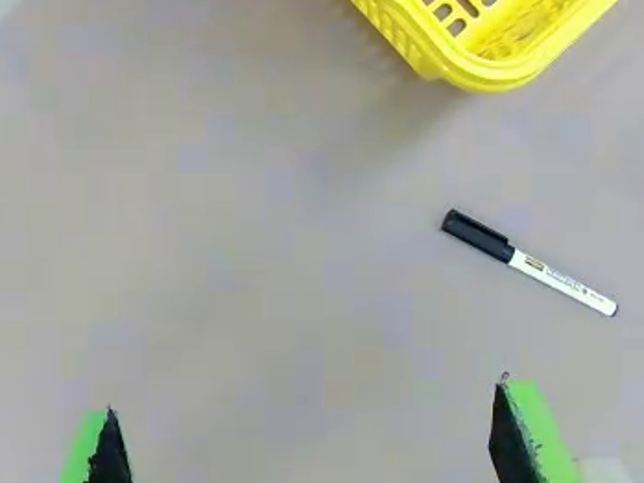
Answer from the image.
Taking depth into account, what's the distance between pixel (213, 177) and pixel (632, 458)? about 365 millimetres
Does pixel (632, 458) sit beyond the 800 millimetres mark from the camera? True or false? false
Which is farther away in this picture, pixel (567, 11) or pixel (357, 447)? pixel (357, 447)
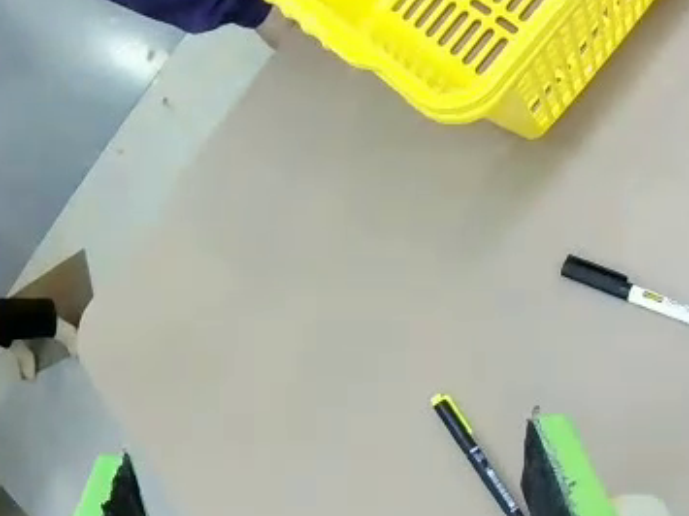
Taking depth into account, what's the distance between pixel (505, 224) and pixel (371, 416)? about 175 millimetres
Does pixel (224, 208) sit beyond the 400 millimetres mark from the camera? True or false? true
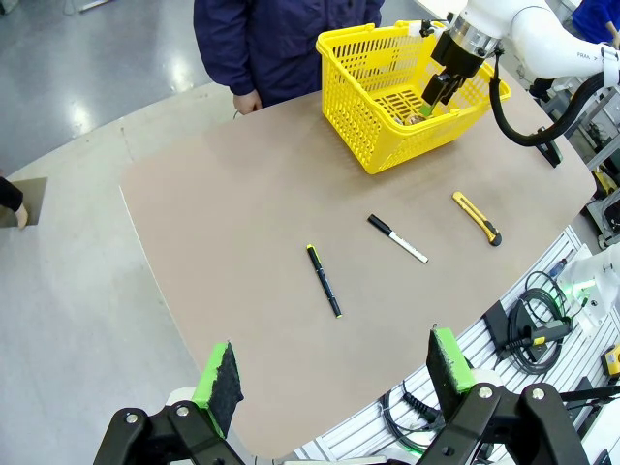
Taking depth into account, what's the distance between pixel (145, 287) and pixel (21, 330)? about 685 millimetres
Does pixel (182, 14) sit beyond the 4000 millimetres mark from the camera? True or false? false
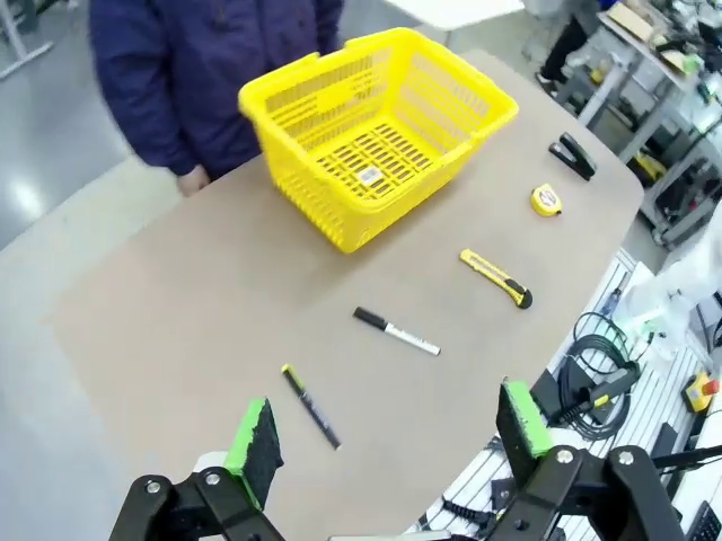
Taking depth into account, what's the distance between pixel (124, 186) and pixel (40, 471)? about 1268 millimetres
Does pixel (290, 224) sit beyond the 500 millimetres mark from the camera? True or false? true
